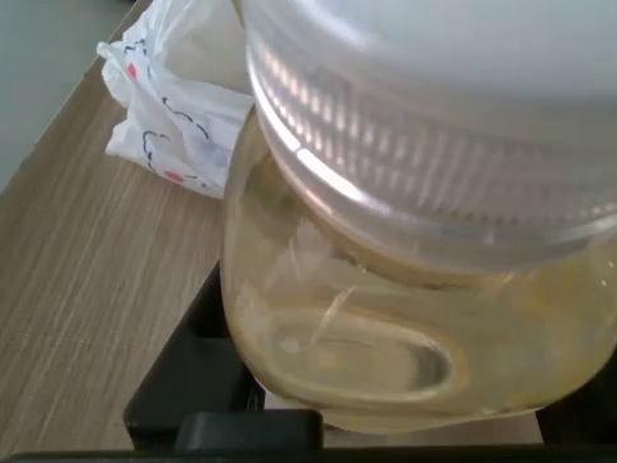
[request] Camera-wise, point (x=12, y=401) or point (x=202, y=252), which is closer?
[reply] point (x=12, y=401)
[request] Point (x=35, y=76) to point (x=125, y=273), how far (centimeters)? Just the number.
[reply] 138.4
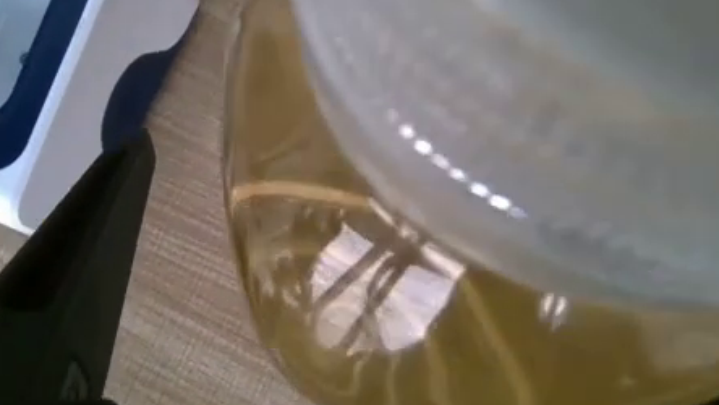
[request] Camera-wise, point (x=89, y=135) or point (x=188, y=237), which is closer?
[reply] point (x=89, y=135)
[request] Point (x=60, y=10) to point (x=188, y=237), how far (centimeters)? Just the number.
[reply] 8.5
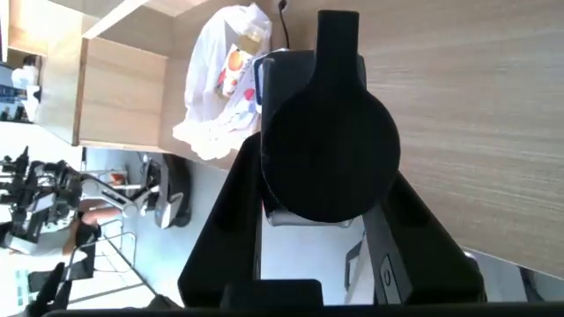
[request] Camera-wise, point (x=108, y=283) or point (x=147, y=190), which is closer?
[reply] point (x=147, y=190)
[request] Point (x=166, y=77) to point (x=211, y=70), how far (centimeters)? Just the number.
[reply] 43.1
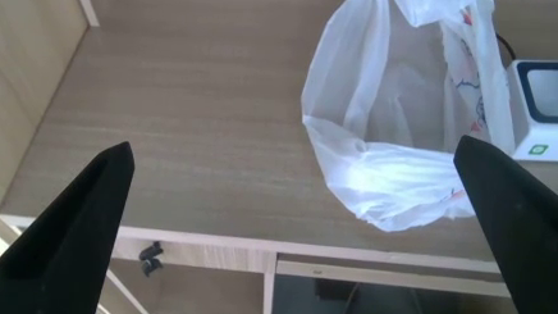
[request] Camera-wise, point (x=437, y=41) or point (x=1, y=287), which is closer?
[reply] point (x=1, y=287)
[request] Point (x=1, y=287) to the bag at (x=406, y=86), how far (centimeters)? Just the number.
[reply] 56.0
